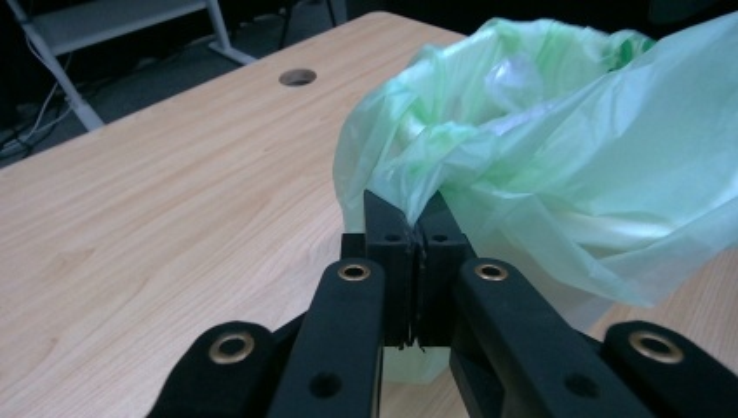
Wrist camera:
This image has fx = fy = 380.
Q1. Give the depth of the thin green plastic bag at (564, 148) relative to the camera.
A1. 10.0 centimeters

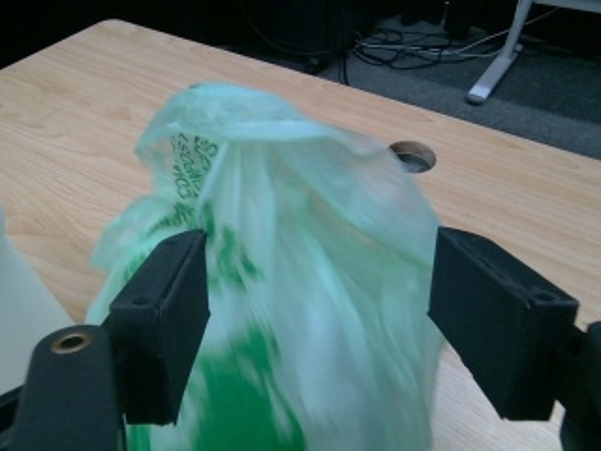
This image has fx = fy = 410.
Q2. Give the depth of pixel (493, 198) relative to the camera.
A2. 36.9 centimeters

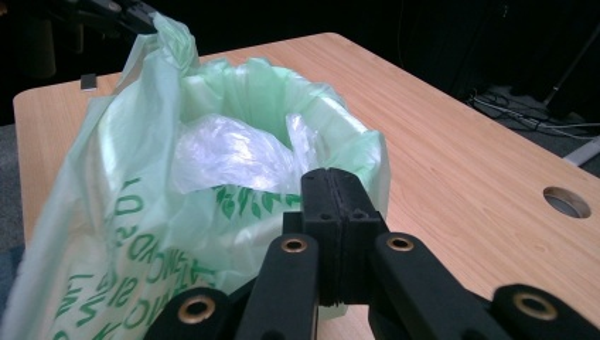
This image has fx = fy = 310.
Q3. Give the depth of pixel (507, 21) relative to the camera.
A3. 145.9 centimeters

